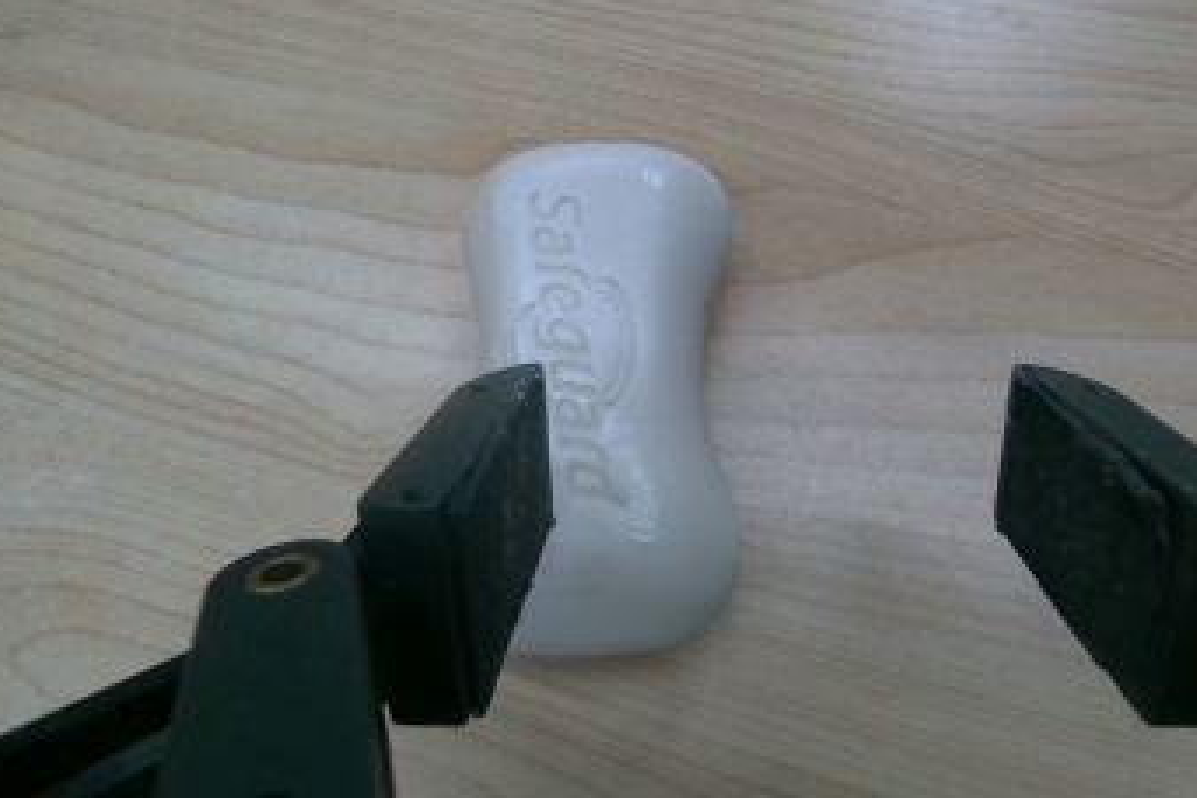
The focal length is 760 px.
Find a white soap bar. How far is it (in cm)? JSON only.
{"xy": [596, 222], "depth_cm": 13.3}
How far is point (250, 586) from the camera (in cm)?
6.3
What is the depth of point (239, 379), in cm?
15.7
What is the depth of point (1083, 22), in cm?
18.3
